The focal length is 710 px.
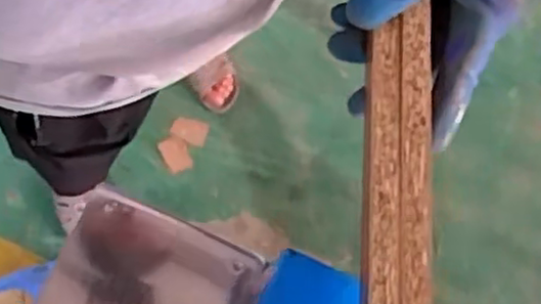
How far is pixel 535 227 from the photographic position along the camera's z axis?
1606 millimetres

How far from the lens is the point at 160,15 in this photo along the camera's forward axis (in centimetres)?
39.6

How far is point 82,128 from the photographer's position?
2.282 ft

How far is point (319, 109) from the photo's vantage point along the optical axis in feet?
5.151

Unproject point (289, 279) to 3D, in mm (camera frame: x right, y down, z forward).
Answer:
(11, 78, 441)

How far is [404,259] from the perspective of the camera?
0.375 m

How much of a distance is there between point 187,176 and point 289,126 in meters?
0.251

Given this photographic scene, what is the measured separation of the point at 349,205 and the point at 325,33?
0.392m

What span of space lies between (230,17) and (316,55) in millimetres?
1159

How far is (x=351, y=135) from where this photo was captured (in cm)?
154.8

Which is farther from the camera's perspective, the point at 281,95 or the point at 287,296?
the point at 281,95

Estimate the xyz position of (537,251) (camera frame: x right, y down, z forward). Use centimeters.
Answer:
(56.2, 21.0, 159.3)

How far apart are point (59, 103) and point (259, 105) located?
3.085 feet

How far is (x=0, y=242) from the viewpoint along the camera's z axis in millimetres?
1460

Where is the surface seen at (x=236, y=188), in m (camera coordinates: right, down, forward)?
(-0.073, 0.077, 1.480)

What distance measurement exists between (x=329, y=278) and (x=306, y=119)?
1.136m

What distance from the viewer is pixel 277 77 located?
1.581m

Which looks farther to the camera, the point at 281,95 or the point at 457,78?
the point at 281,95

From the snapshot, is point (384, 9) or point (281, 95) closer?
point (384, 9)

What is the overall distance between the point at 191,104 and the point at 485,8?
1.147 meters

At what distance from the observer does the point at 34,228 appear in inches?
55.52
